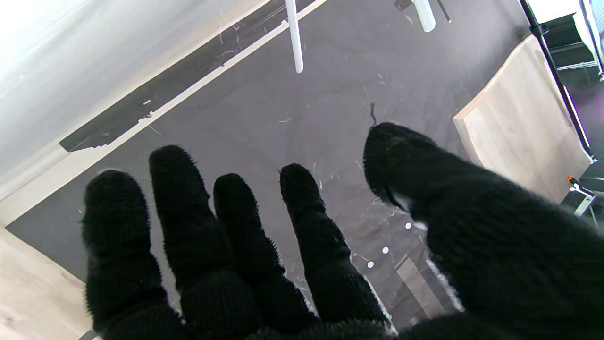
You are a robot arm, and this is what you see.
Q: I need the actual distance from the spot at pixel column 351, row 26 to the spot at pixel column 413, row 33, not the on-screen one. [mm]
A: 187
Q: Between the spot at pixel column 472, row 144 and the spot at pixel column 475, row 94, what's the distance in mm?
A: 150
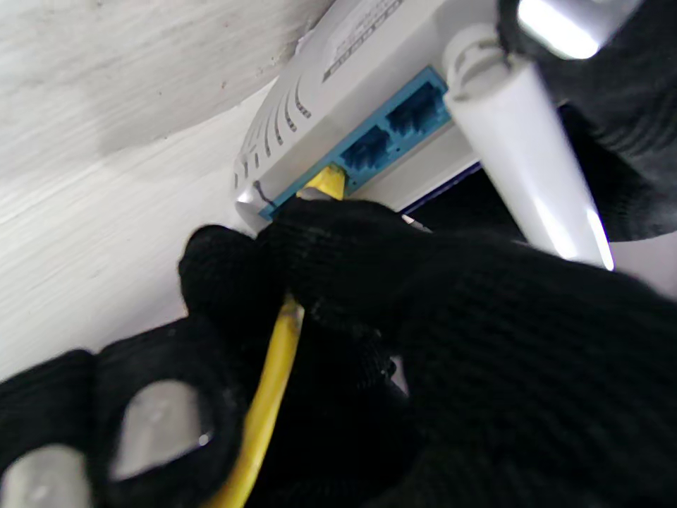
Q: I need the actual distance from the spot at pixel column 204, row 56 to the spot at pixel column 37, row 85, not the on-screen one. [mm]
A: 58
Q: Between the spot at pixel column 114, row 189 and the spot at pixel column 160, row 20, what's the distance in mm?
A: 85
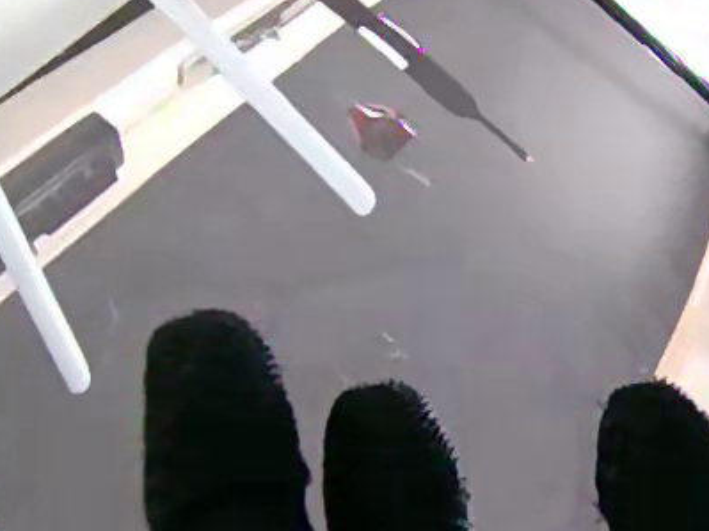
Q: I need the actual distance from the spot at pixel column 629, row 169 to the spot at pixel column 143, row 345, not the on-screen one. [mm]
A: 573
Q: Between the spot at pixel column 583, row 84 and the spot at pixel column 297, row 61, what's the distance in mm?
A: 350
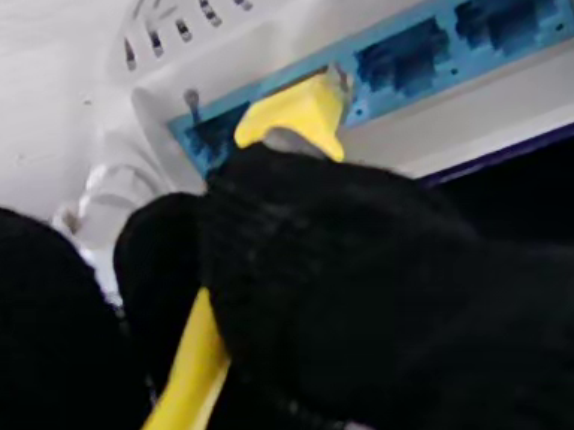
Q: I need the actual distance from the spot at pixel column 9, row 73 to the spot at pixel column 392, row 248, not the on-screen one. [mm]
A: 209
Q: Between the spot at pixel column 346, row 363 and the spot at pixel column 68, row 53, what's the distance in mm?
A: 214
